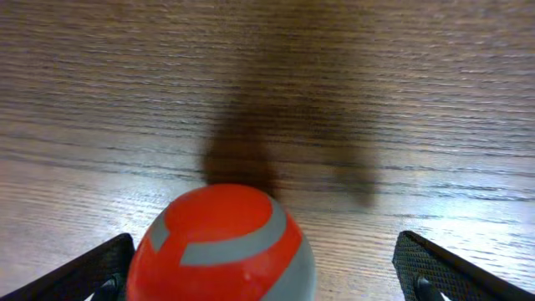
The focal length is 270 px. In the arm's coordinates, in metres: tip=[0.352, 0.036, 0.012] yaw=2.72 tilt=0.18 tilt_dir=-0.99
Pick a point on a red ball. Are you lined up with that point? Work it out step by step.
Red ball: pixel (226, 251)
Where the gripper would land: (274, 209)
Offset right in the image ≈ -0.007 m
Offset up in the image ≈ 0.014 m, ignoring height (the point only appears below the landing spot because of the viewpoint)
Image right, in the arm's axes = (cos(yaw), sin(yaw)) = (cos(2.72), sin(2.72)) = (-0.912, 0.409)
Image up, in the arm's axes = (-sin(yaw), cos(yaw)) = (-0.409, -0.912)
Move = offset right × image right + offset up × image up = -0.007 × (-0.912, 0.409) + 0.014 × (-0.409, -0.912) = (0.001, -0.016) m
Target = tip + move = (0.352, 0.036) + (0.001, -0.016) = (0.353, 0.020) m
Distance to move = √(0.001² + (-0.016)²) = 0.016 m
Lined up (within 0.02 m)? 0.016 < 0.02, so yes
